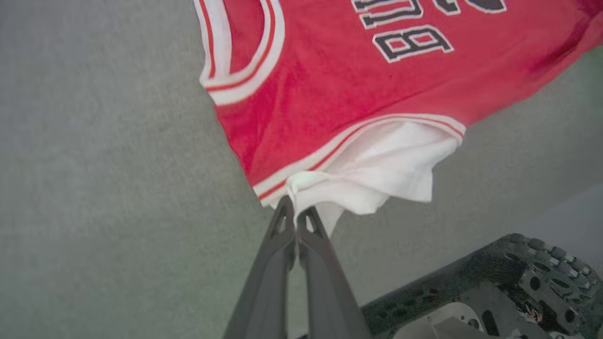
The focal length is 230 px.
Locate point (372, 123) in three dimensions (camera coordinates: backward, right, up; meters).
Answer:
(-0.180, 0.057, 0.031)

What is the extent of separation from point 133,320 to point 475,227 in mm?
302

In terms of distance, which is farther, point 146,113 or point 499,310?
point 499,310

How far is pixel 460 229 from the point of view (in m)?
0.21

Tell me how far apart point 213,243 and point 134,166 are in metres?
0.09

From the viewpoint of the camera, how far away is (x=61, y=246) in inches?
6.58

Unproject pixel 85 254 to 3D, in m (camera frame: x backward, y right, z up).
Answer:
(-0.169, -0.164, -0.070)

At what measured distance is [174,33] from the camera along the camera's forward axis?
0.629 feet

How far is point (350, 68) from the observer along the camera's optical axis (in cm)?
18.7

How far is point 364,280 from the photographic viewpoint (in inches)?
7.70

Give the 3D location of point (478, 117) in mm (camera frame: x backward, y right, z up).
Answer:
(-204, 161, 41)

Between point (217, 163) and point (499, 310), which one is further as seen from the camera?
point (499, 310)

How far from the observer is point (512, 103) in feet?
0.71

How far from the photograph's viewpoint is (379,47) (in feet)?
0.63

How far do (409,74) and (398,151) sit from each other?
75 mm

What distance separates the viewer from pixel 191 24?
192 millimetres

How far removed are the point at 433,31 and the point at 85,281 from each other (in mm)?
353

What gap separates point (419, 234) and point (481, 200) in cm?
7.0

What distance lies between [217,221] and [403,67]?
0.650 ft

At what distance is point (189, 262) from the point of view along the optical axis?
0.579 ft
